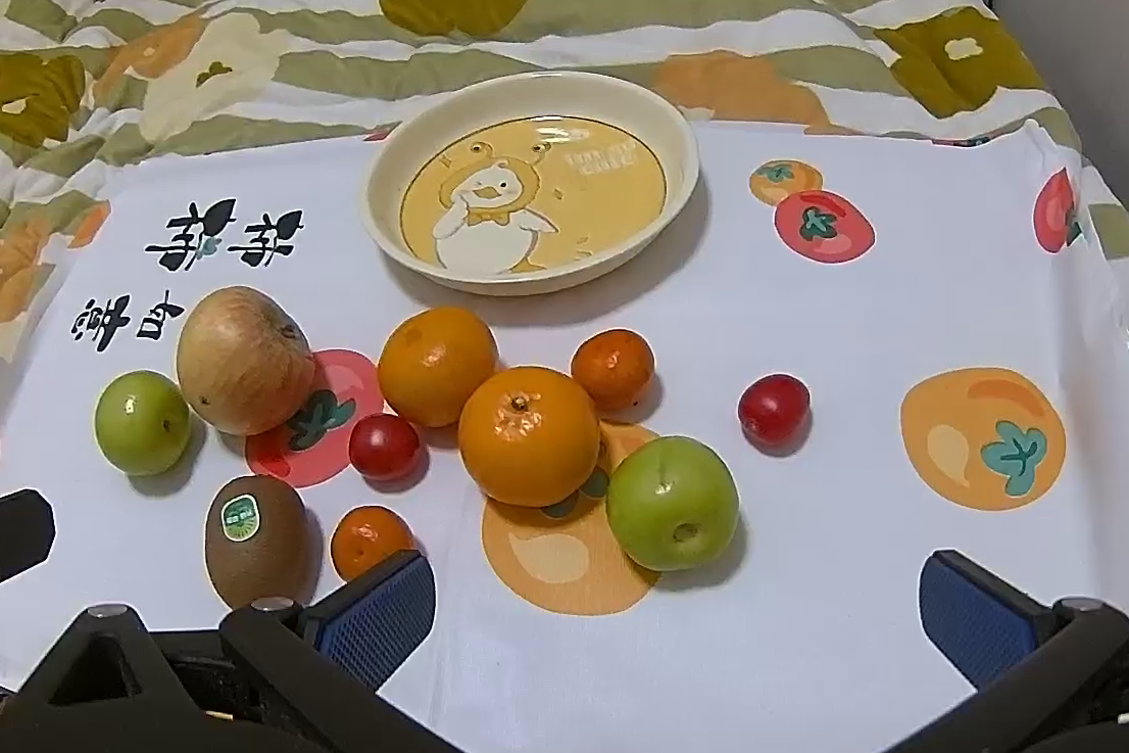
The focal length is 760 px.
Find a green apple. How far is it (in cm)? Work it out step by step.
Position in the image: (673, 503)
Edges: (642, 445), (702, 564)
Apparent size = √((702 − 642)² + (564 − 445)²) = 133 px
Physical size ≈ 5.2 cm
Depth = focal length × physical size / apparent size = 760 × 5.2 / 133 = 29.7 cm
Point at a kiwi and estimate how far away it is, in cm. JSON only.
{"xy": [259, 539], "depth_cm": 27.8}
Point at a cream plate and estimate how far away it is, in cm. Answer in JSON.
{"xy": [526, 184], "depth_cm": 45.1}
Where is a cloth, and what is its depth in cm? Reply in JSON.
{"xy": [991, 419], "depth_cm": 35.5}
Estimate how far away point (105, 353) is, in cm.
38.0
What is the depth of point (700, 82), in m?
0.818
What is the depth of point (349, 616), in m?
0.099
